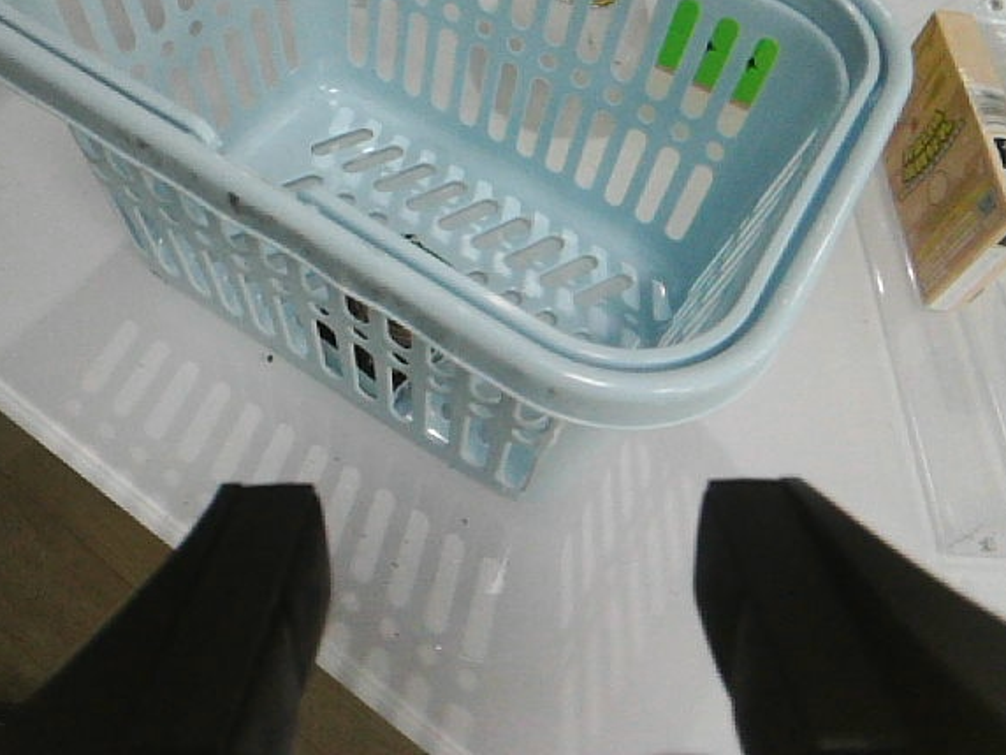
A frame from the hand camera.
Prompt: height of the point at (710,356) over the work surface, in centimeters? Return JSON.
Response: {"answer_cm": 18.6}

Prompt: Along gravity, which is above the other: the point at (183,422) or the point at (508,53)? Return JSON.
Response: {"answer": "point at (508,53)"}

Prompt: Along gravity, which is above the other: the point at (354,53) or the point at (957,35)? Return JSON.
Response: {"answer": "point at (957,35)"}

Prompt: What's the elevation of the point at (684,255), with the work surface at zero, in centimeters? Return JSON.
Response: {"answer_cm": 2.7}

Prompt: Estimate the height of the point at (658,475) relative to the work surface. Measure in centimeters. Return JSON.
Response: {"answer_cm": 0.0}

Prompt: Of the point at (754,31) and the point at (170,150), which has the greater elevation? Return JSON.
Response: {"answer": "point at (170,150)"}

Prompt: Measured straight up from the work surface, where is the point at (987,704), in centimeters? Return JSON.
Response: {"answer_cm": 32.1}

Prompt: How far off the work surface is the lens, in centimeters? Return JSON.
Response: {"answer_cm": 38.7}

